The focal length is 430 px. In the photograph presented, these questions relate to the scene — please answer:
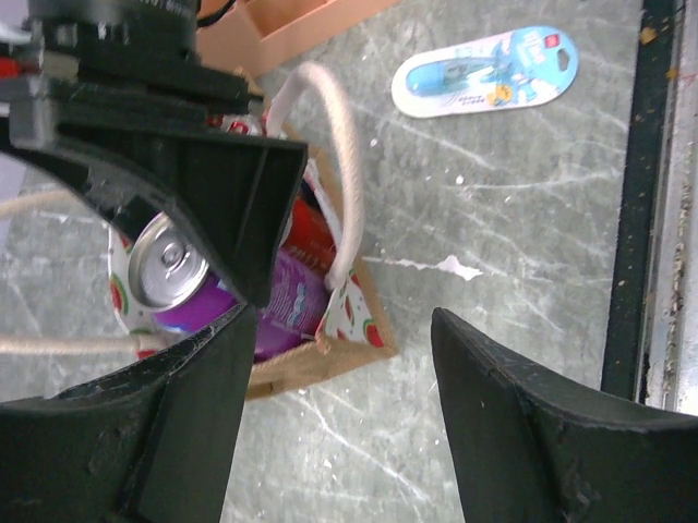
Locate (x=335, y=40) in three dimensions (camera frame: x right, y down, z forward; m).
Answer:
(-0.014, -0.243, 0.462)

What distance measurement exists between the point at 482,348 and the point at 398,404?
0.947ft

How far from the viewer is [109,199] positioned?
208 millimetres

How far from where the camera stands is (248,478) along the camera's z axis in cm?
40.6

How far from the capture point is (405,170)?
0.41 m

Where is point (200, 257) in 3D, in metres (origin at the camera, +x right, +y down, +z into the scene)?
(-0.066, -0.003, 0.191)

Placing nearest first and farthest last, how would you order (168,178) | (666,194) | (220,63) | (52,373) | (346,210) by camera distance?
(168,178), (346,210), (666,194), (220,63), (52,373)

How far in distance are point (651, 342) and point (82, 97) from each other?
39.3 centimetres

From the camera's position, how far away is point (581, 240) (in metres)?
0.36

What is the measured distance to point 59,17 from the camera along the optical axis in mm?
138

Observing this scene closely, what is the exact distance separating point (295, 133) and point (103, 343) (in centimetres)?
26.9

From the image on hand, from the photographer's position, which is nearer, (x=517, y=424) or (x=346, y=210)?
(x=517, y=424)

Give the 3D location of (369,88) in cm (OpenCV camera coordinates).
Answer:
(2.2, -18.1, 43.9)

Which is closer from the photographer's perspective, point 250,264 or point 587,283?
point 250,264

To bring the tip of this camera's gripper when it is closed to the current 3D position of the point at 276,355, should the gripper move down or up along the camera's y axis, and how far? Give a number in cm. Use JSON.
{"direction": "down", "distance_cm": 3.6}

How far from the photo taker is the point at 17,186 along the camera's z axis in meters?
0.57

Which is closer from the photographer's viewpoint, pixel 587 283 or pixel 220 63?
pixel 587 283

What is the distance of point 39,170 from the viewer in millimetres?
184

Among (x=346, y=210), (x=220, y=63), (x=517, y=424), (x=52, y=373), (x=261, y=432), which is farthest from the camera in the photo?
(x=52, y=373)

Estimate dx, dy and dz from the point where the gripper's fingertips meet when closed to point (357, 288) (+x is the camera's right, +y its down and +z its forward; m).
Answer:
(0.007, 0.003, 0.244)

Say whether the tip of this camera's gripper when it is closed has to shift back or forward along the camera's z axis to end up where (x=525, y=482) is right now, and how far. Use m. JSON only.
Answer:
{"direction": "back", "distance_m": 0.073}

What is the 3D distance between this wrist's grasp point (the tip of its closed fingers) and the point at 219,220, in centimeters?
6.6

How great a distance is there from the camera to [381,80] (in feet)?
1.43

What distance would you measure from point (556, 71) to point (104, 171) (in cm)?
39.5

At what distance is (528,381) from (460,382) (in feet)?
0.10

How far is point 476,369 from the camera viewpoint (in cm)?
10.3

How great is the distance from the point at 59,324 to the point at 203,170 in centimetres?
47.2
